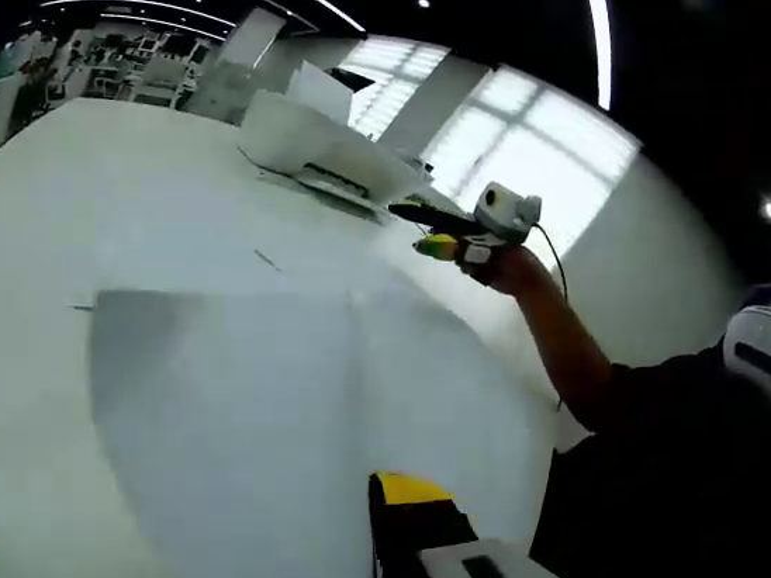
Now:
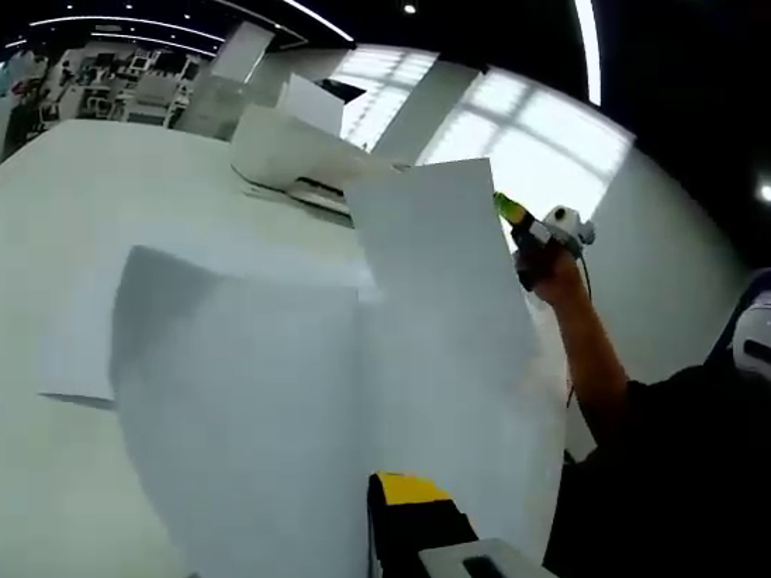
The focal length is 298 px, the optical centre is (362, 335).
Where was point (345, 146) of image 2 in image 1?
[352, 136]
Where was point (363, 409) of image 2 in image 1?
[363, 386]
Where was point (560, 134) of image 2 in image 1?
[567, 136]
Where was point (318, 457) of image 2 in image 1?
[320, 427]
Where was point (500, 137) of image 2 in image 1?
[507, 135]
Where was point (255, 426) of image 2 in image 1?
[261, 395]
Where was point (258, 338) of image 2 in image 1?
[265, 314]
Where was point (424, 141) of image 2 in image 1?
[430, 134]
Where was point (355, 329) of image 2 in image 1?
[356, 312]
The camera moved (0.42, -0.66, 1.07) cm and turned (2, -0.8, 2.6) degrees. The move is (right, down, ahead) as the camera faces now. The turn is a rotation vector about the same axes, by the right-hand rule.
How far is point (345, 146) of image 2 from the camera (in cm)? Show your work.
Same point in image 1: (352, 136)
Lens distortion: too large to triangulate
Estimated depth ≈ 46.4 cm
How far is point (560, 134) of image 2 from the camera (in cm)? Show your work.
Same point in image 1: (567, 136)
Lens distortion: too large to triangulate
Estimated depth ≈ 179.8 cm
